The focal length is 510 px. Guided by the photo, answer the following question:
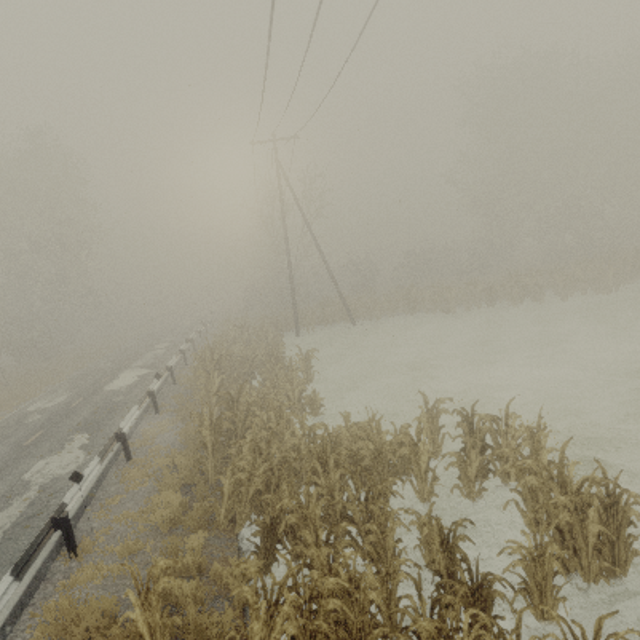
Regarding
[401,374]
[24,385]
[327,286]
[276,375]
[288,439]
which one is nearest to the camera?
[288,439]

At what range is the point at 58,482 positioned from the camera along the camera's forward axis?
12.5 meters

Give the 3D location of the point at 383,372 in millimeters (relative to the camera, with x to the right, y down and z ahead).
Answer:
(2582, 2312, 21865)

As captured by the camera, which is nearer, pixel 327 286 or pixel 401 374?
pixel 401 374

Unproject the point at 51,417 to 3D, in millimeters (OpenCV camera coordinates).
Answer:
(-11249, 4088, 19923)

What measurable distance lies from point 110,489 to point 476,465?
8609mm

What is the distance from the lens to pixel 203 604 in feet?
23.2

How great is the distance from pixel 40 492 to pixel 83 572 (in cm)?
483

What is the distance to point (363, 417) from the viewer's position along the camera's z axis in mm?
16499

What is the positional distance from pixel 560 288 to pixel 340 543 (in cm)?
2592

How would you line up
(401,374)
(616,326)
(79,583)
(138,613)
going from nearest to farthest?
(138,613), (79,583), (401,374), (616,326)

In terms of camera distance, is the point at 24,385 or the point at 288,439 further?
the point at 24,385

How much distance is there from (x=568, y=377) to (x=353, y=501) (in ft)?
38.5

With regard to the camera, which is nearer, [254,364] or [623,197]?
[254,364]

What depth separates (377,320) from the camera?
112 ft

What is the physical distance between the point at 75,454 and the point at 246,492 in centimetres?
804

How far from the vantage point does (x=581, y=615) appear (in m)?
6.80

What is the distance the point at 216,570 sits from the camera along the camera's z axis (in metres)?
7.83

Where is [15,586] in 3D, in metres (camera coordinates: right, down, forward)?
(-4.75, 4.16, 7.10)

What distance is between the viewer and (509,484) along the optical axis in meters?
10.1
